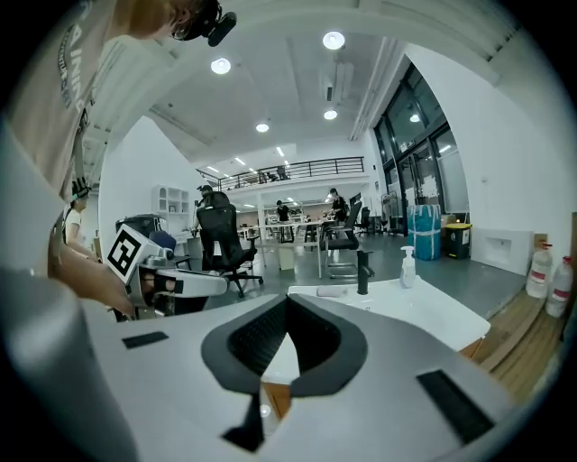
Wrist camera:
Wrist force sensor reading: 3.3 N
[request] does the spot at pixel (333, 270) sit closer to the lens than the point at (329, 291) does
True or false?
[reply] False.
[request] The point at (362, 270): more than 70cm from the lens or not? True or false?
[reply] False.
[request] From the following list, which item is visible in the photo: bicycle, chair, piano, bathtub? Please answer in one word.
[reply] Chair
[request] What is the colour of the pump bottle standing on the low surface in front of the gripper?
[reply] White
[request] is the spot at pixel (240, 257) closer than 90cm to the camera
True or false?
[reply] False.
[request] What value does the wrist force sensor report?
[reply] The wrist force sensor reports 3.3 N.
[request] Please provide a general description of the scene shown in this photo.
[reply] The photo presents a wide fisheye view of a bright, high-ceilinged indoor workspace with desks, office chairs and an upper level behind a railing. Part of a gripper fills the foreground, with a white surface holding a pump bottle just beyond it. A person stands close by at the left, and other people are visible further back.
